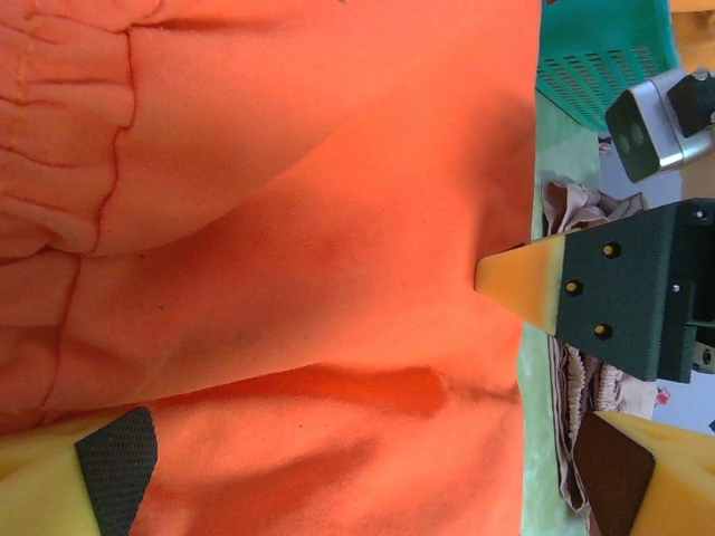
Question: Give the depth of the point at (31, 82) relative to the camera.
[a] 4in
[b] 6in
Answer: a

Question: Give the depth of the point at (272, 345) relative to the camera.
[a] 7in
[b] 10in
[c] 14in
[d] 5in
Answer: d

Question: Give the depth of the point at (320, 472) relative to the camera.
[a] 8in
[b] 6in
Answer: b

